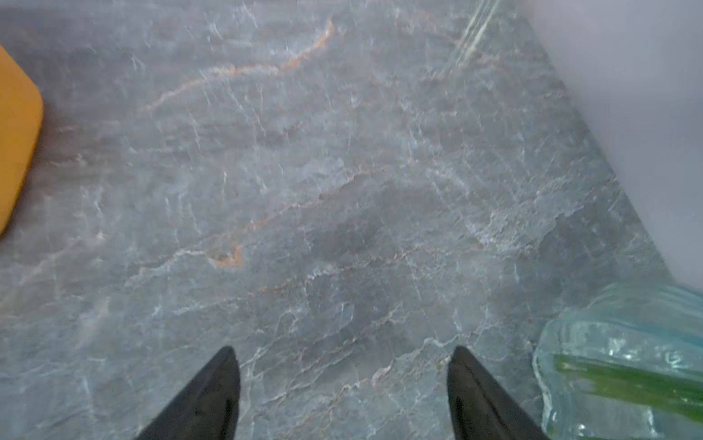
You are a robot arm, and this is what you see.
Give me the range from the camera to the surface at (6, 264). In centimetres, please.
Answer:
around 16.7 cm
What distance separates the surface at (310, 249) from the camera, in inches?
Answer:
around 7.8 in
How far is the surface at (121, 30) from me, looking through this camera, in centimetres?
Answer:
around 23.7 cm
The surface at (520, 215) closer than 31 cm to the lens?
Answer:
yes
